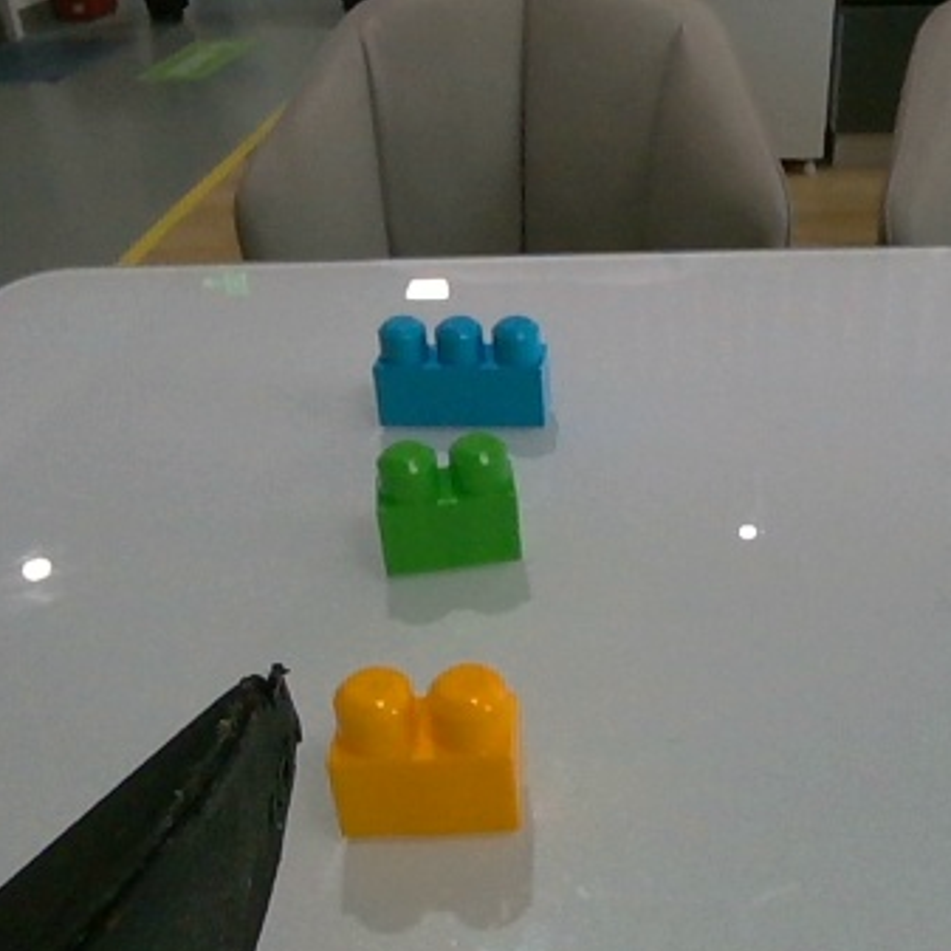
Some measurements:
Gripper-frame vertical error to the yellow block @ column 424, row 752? 21.6 centimeters down.
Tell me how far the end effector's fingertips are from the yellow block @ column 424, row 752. 29.9 centimeters.
